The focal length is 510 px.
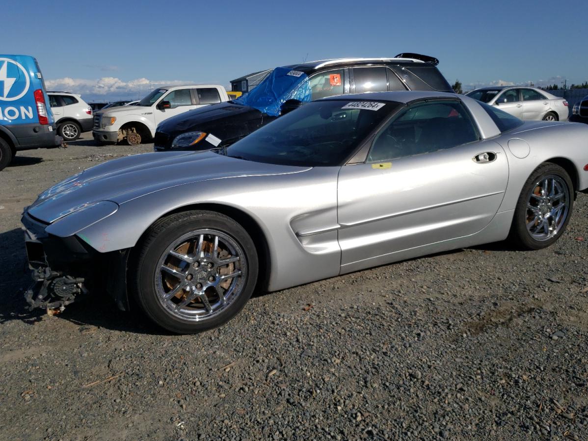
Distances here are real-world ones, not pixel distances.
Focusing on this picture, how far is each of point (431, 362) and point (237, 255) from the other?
1.25 meters

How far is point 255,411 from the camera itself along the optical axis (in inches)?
90.2

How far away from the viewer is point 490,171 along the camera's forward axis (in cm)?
386

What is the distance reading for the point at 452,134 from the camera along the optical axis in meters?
3.92

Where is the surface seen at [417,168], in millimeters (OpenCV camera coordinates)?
(873, -364, 3574)

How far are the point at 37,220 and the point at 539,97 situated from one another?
1479 centimetres

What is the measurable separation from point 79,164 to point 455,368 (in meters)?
9.75

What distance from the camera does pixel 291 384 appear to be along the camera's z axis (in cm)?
249

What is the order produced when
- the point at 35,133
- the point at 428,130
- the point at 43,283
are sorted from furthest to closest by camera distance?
the point at 35,133, the point at 428,130, the point at 43,283

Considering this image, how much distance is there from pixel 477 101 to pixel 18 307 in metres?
3.88

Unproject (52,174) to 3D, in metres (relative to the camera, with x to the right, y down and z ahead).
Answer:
(-4.36, -0.83, 9.18)

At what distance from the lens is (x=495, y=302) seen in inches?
133

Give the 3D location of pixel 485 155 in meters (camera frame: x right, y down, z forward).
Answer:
(1.47, -0.50, 3.87)

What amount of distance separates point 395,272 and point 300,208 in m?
1.15

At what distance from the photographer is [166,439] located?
2128 millimetres

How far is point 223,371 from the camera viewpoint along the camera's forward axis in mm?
2622

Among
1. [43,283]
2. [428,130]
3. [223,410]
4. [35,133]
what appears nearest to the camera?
[223,410]

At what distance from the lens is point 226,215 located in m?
3.08

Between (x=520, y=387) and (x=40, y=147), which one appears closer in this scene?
(x=520, y=387)

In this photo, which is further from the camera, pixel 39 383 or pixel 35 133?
pixel 35 133

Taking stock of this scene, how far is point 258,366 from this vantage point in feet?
8.72

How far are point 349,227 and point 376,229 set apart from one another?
222 mm
